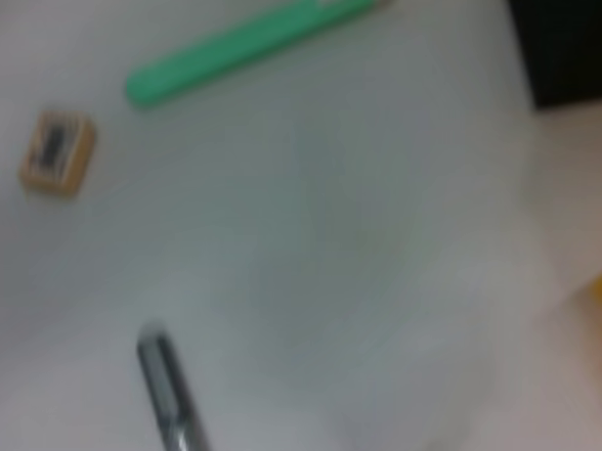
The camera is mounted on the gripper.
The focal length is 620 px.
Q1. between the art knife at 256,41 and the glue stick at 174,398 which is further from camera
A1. The more distant is the art knife.

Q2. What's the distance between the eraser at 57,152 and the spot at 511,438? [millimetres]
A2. It comes to 214 millimetres.

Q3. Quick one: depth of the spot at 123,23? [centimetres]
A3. It's roughly 29.1 centimetres from the lens.

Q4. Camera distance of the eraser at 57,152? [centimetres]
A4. Approximately 26.3 centimetres.

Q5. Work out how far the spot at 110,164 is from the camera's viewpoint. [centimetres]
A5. Looks like 27.3 centimetres.

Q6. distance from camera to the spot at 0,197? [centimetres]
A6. Close to 27.1 centimetres.

